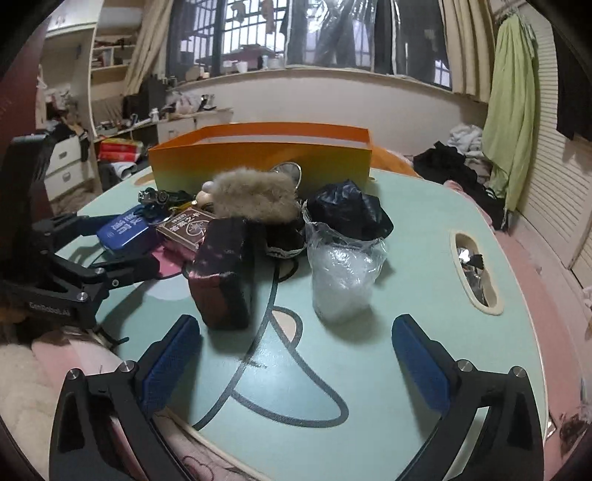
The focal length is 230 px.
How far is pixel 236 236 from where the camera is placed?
11.7 cm

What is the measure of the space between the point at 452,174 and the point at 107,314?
1283mm

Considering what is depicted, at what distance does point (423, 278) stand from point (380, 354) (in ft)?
0.241

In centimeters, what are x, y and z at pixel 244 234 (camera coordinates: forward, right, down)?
(12.0, -2.7, -1.0)

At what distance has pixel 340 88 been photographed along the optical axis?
1.175 m

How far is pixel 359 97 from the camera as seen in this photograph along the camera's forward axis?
1.173 m

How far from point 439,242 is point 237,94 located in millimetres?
1762

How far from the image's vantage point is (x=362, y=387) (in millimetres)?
90

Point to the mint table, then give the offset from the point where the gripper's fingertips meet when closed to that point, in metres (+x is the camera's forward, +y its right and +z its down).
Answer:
[370, 370], offset (-0.032, 0.036, 0.021)

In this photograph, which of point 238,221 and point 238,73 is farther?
point 238,73

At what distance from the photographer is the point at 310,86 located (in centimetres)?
122.0

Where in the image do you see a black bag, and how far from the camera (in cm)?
[347, 211], 13.7 cm

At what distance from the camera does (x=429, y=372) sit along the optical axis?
0.067m

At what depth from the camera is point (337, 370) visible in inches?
3.87

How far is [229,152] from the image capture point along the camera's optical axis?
0.180 meters

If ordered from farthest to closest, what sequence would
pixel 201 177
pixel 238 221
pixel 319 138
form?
pixel 319 138
pixel 201 177
pixel 238 221

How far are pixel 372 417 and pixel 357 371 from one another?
25mm

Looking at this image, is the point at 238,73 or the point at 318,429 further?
the point at 238,73

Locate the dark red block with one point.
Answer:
[221,273]

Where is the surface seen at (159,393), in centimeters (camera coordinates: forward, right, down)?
(6.2, -5.0, 5.3)

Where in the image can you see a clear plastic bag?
(343, 273)
